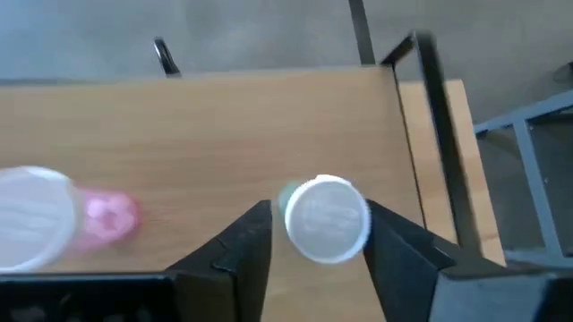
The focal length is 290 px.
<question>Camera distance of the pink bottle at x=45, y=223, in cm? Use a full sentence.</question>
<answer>The range from the camera to the pink bottle at x=45, y=223 is 7.5 centimetres.</answer>
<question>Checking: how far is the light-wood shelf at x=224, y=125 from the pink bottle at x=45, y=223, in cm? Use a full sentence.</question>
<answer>The Euclidean distance from the light-wood shelf at x=224, y=125 to the pink bottle at x=45, y=223 measures 9.2 centimetres.</answer>
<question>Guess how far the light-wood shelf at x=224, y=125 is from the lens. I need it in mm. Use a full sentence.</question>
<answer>The z-distance from the camera to the light-wood shelf at x=224, y=125 is 155 millimetres.</answer>
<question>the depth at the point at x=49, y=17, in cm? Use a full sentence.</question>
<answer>The distance from the camera to the point at x=49, y=17 is 108.9 centimetres.</answer>
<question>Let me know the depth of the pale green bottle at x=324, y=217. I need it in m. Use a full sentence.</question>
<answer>The z-distance from the camera to the pale green bottle at x=324, y=217 is 0.088 metres.</answer>
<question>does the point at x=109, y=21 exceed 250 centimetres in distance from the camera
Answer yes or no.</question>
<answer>No.</answer>
